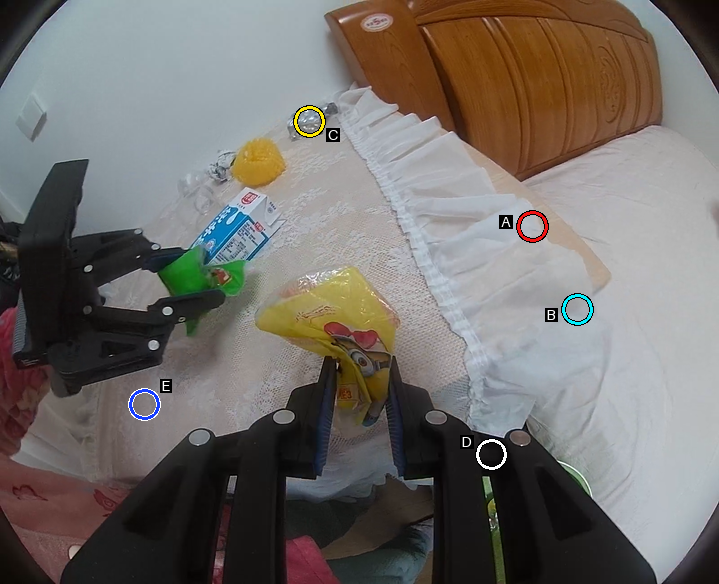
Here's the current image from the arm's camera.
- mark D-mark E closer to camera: mark D
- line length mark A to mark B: 6.4 centimetres
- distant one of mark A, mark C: mark C
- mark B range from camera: 13.0 centimetres
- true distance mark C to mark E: 46.5 centimetres
